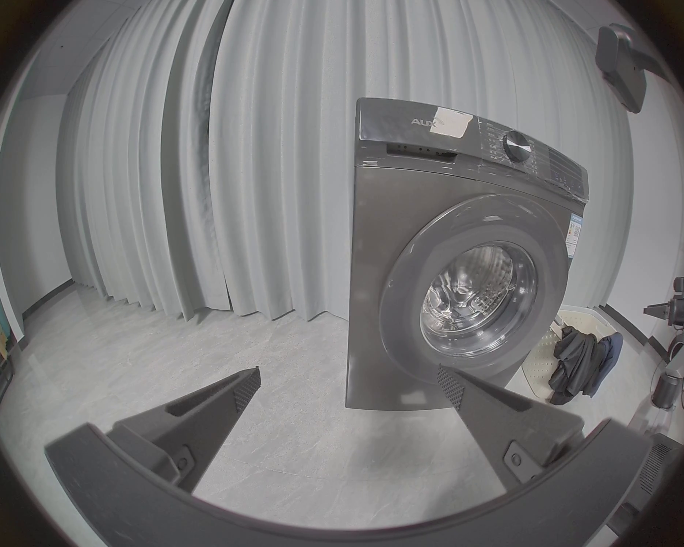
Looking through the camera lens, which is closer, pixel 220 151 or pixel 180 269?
pixel 220 151

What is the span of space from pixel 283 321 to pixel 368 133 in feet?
3.230

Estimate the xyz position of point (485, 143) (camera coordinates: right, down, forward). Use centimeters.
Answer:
(24.4, -22.2, 23.5)

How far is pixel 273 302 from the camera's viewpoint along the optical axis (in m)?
0.994

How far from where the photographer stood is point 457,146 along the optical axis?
24.3 centimetres

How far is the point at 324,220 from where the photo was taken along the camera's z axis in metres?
0.867

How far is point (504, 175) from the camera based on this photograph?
251 mm

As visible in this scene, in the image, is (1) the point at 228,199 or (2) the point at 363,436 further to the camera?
(1) the point at 228,199

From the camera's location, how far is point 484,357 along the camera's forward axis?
1.282 ft

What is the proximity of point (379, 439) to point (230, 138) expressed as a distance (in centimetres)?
133.6

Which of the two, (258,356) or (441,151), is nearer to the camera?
(441,151)

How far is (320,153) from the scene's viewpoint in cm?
75.9

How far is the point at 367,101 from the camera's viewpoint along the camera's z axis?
9.45 inches

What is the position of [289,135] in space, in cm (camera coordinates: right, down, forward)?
(-22.6, -59.5, 69.4)

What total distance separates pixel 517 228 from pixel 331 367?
0.770 metres

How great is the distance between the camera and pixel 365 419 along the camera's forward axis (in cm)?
53.6

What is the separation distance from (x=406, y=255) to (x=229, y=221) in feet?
2.866
